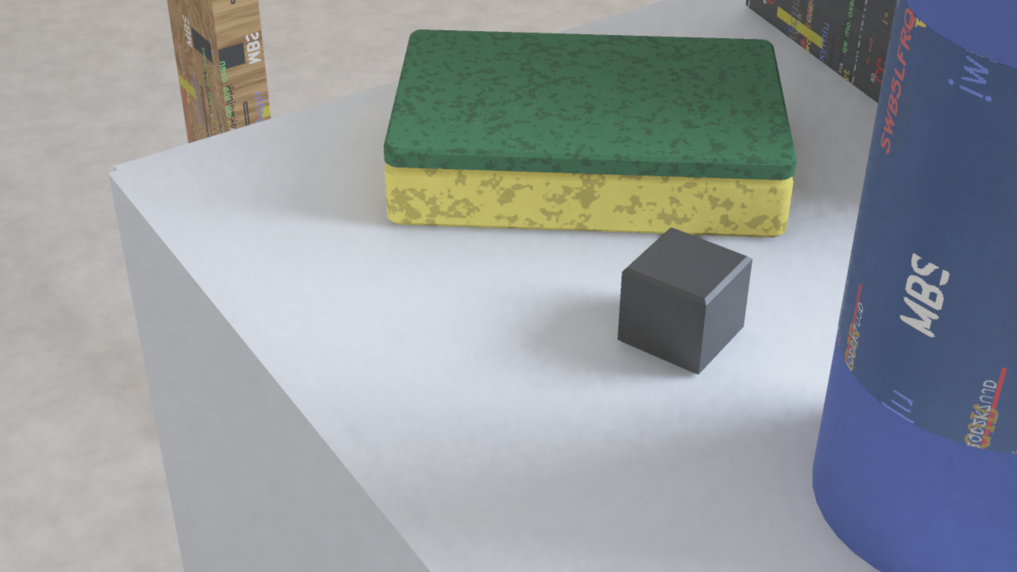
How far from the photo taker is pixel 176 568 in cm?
191.9

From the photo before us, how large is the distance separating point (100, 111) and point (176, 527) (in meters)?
2.538

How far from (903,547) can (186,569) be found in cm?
29.5

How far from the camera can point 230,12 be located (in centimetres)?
151.7

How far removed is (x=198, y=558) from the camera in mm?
480

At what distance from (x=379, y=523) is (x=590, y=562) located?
47mm

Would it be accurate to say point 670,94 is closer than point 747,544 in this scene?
No

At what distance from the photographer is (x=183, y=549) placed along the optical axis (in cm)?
49.6

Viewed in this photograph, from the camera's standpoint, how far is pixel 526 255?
1.241ft

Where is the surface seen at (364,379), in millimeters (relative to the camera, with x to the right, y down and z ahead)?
(-34, 22, 338)

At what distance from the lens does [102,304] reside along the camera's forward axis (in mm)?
2381

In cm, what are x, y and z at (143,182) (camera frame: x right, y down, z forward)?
(-10.3, -2.9, 40.6)

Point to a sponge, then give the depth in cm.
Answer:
(589, 134), 38.0 cm

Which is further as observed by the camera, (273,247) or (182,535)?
(182,535)

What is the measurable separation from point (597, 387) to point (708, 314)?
31 mm

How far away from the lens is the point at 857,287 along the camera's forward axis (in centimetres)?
27.1

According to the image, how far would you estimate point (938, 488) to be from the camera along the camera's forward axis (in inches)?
10.67

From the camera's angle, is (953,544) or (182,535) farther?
(182,535)
